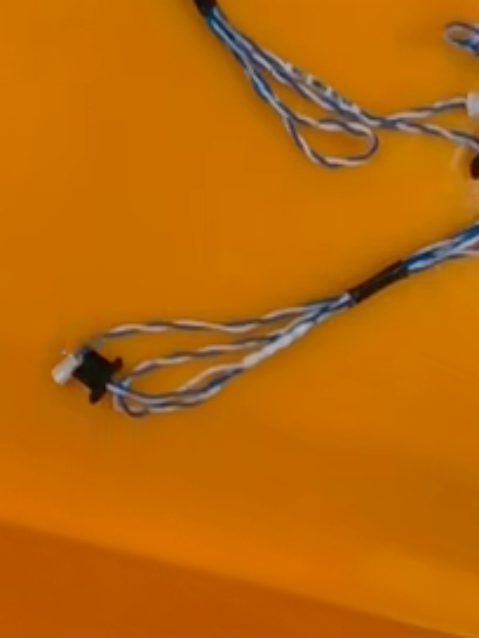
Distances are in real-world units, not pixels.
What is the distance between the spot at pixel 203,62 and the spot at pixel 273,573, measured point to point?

I get 14.4 centimetres.

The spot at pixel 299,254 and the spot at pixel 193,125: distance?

Looks like 4.5 centimetres.

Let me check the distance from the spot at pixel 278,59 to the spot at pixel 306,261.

They're about 5.4 centimetres apart.

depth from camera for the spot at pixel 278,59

Somewhere near 24.4 centimetres.

